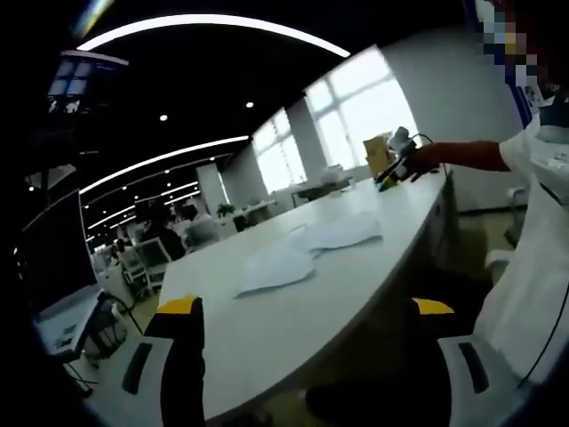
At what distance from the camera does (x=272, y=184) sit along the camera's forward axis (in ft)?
16.126

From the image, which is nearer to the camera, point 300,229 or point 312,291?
point 312,291

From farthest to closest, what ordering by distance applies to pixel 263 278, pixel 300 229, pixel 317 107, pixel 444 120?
pixel 317 107 → pixel 444 120 → pixel 300 229 → pixel 263 278

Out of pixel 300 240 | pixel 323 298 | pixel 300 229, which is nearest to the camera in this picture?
pixel 323 298

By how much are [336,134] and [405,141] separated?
2.840 m

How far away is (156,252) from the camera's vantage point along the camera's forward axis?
1463 mm

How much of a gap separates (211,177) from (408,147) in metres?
6.246

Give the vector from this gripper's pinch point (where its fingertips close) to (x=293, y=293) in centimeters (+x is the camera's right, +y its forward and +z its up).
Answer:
(-1.3, 22.7, -10.8)

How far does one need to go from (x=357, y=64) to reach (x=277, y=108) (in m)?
2.151

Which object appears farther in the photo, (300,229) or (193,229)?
(193,229)

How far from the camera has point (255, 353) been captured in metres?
0.206

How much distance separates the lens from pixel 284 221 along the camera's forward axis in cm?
114.8

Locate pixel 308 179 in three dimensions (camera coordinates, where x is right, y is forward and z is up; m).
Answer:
(0.138, 3.830, 0.709)

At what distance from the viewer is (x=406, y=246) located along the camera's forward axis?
0.371 m

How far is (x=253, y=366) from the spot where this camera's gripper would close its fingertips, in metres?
0.173

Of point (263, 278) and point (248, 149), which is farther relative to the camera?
point (248, 149)

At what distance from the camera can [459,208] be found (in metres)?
1.831

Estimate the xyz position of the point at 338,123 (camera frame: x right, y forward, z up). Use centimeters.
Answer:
(62.7, 288.6, 153.7)

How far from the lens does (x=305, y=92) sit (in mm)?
3075

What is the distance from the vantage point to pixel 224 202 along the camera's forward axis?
5936 millimetres

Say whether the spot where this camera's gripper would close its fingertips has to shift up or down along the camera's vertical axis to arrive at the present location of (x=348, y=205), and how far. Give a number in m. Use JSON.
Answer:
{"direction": "up", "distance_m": 0.093}

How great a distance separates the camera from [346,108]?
2.674m

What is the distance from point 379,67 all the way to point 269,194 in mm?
4144

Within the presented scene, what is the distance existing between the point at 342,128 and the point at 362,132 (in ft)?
1.249

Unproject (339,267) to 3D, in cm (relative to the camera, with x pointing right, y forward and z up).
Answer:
(8.4, 39.9, -11.9)

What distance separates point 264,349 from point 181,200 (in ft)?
23.427

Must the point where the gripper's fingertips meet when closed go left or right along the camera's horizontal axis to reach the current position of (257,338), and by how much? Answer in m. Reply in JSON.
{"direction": "left", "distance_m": 0.066}
